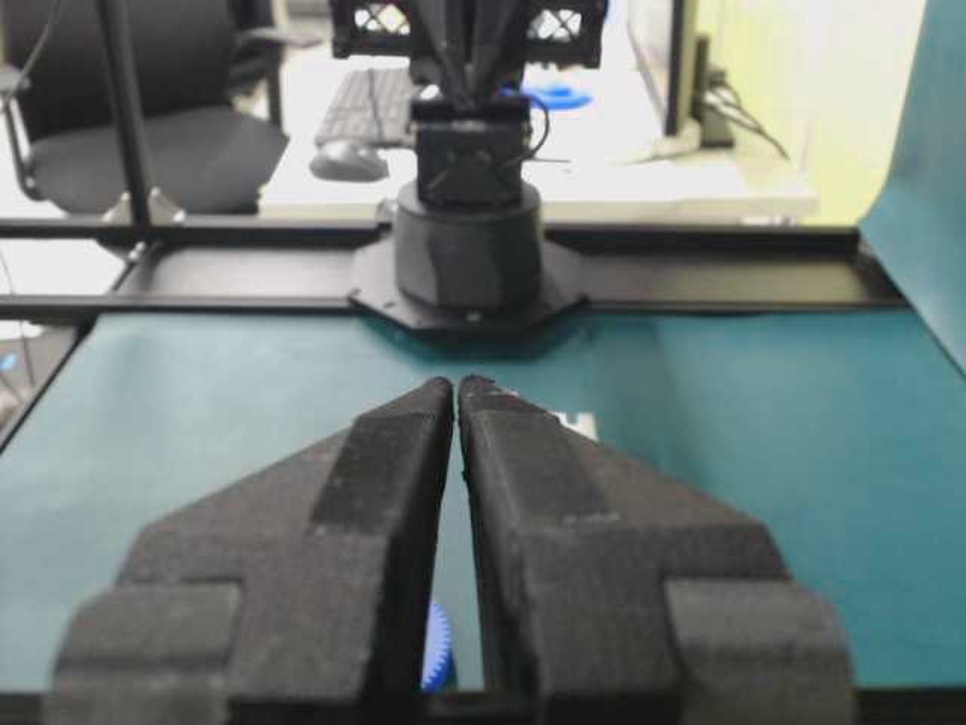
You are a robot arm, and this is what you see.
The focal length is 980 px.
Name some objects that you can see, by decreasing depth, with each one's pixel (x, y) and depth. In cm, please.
- black office chair: [207, 156]; 188.8 cm
- blue plastic object: [556, 95]; 133.5 cm
- black keyboard: [370, 106]; 129.9 cm
- computer monitor: [663, 32]; 120.2 cm
- white desk: [743, 183]; 109.8 cm
- computer mouse: [335, 160]; 108.5 cm
- blue plastic object: [916, 227]; 80.5 cm

